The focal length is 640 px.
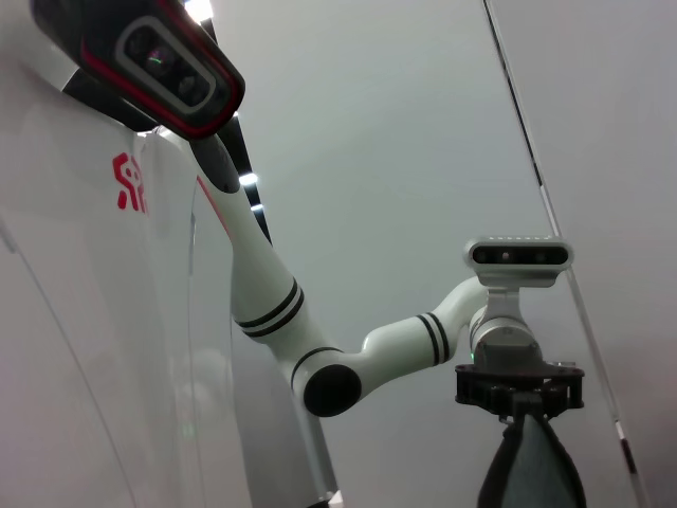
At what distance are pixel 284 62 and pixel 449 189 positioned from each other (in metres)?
0.314

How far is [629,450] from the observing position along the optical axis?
809 mm

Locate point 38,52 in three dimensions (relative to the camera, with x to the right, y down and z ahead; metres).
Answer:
(-0.126, -0.083, 0.265)

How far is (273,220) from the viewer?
3.147 ft

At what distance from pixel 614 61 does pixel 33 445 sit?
834 mm

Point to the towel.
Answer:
[534, 470]

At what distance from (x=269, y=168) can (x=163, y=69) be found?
2.172ft

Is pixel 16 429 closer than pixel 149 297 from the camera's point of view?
Yes

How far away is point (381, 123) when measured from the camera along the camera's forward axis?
3.002 feet

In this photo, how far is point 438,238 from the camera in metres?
0.891

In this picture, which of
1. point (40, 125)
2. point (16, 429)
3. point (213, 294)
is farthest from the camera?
point (213, 294)

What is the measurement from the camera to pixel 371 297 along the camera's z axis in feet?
2.994

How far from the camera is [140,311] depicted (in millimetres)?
293

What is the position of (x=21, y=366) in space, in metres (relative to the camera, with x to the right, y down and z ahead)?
(-0.112, 0.038, 0.223)

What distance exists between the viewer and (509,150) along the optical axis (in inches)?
34.27

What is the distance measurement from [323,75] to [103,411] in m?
0.762

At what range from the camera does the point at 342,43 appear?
93.5 cm

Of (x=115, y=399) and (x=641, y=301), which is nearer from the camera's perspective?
(x=115, y=399)
